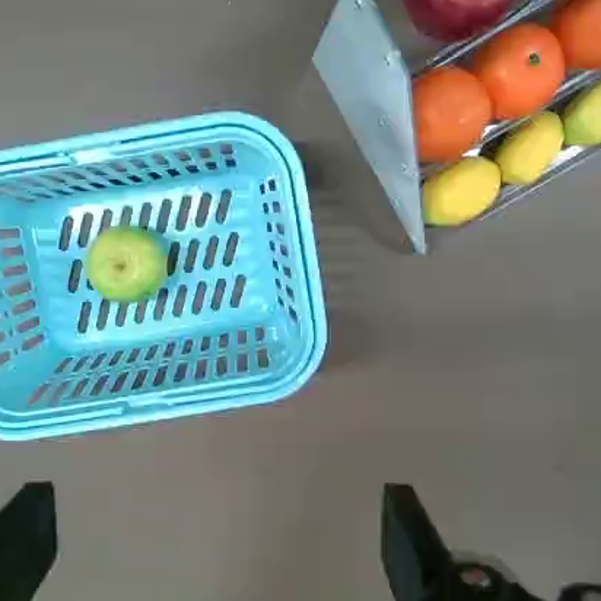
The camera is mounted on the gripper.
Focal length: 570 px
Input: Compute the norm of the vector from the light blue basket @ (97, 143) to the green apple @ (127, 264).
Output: 0.152 m
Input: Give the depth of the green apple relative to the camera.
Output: 0.561 m
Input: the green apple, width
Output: 0.082 m
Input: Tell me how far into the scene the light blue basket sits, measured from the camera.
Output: 0.434 m
